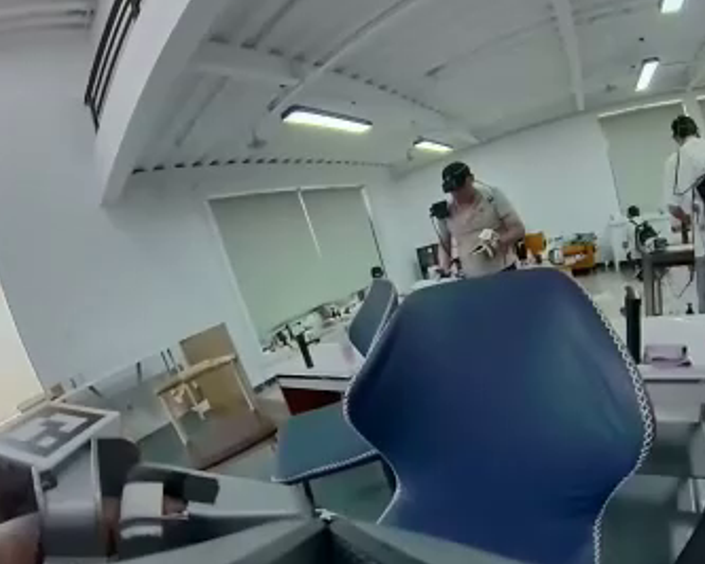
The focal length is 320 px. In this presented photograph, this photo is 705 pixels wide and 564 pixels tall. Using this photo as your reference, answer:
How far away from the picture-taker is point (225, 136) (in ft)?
10.78

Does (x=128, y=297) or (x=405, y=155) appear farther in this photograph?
(x=405, y=155)

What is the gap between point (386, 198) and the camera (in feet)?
20.63

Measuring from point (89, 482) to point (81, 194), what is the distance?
3.79 metres

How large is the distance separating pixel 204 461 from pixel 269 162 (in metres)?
4.36

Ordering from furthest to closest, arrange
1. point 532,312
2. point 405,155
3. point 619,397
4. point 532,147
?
1. point 405,155
2. point 532,147
3. point 532,312
4. point 619,397

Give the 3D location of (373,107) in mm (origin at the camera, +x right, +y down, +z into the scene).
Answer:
(265, -2084, 3775)

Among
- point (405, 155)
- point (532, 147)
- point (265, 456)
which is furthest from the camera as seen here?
point (405, 155)

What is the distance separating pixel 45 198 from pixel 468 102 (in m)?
5.05

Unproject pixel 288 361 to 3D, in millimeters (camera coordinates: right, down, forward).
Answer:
(-347, 426, 1684)

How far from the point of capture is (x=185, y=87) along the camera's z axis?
2.20 meters

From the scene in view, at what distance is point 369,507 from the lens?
100.6 cm

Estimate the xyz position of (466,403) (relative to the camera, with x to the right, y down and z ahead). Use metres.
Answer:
(0.175, 0.176, 0.444)

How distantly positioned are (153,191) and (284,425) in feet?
10.97

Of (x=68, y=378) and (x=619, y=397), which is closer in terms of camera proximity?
(x=619, y=397)

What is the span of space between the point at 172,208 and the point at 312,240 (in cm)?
211.3

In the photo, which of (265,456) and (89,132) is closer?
(265,456)

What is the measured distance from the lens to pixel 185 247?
3.43 metres

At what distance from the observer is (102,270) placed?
2.71m

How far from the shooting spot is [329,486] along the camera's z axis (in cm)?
118.7

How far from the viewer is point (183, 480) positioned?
129 mm

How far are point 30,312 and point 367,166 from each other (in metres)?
5.49

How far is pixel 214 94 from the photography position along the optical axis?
2.46m
